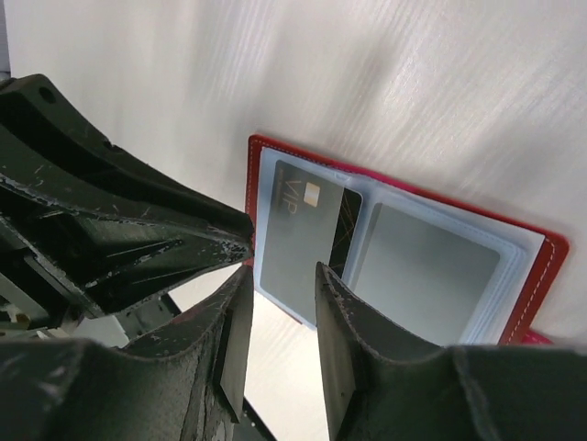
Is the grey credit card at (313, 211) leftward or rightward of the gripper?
right
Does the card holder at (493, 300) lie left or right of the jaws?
right
